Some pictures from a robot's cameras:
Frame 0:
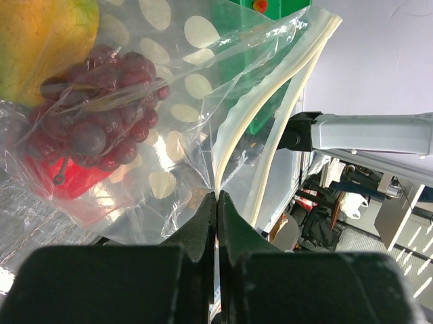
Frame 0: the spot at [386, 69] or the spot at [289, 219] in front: the spot at [386, 69]
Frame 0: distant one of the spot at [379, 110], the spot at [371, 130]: the spot at [379, 110]
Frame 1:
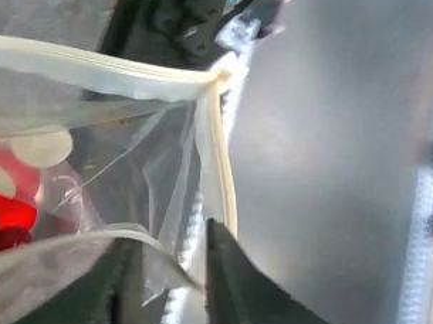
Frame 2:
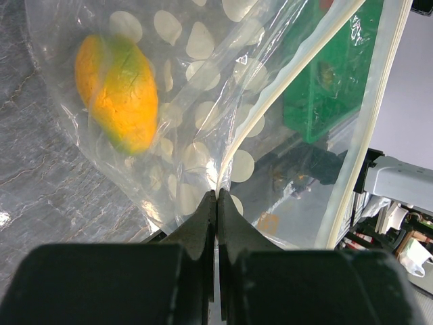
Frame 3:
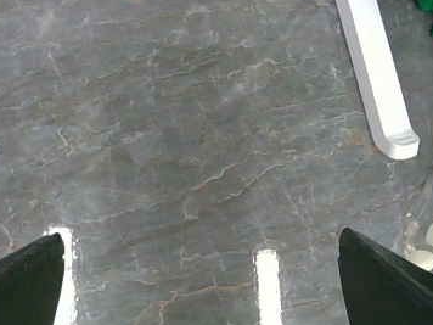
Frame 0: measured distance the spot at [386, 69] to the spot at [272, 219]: 61.0 cm
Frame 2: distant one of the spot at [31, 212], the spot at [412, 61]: the spot at [412, 61]
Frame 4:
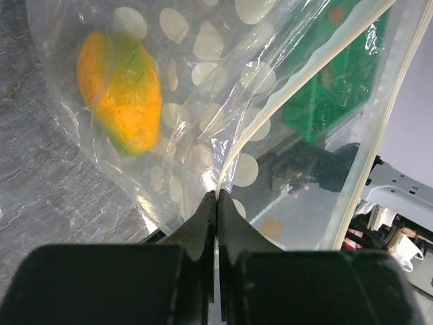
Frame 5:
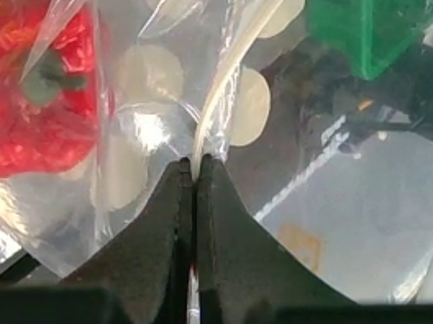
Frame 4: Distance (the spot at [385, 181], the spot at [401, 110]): 33.4 cm
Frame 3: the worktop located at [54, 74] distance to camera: 39.6 cm
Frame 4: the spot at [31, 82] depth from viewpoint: 21.4 cm
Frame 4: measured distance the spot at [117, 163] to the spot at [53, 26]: 13.6 cm
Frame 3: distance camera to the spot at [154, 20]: 41.9 cm
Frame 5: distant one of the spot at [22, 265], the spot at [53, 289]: the spot at [22, 265]
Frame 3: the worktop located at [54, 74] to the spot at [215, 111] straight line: 13.9 cm
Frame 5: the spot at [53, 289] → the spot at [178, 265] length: 5.5 cm
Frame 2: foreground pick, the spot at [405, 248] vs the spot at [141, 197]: the spot at [141, 197]
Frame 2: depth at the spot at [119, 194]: 31.4 cm
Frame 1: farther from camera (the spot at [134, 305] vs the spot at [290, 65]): the spot at [290, 65]
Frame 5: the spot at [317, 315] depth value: 3.6 cm
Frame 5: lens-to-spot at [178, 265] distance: 9.1 cm
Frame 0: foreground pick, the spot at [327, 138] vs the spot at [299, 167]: the spot at [327, 138]
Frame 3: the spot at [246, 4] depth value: 43.8 cm
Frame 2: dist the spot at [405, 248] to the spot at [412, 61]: 230.0 cm
